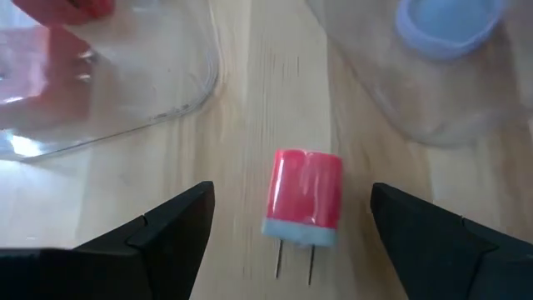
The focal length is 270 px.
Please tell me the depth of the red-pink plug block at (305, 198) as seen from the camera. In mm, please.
The red-pink plug block at (305, 198) has a depth from the camera of 103 millimeters.
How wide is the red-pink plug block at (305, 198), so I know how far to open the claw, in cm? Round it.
Width-wise, the red-pink plug block at (305, 198) comes in at 3 centimeters.
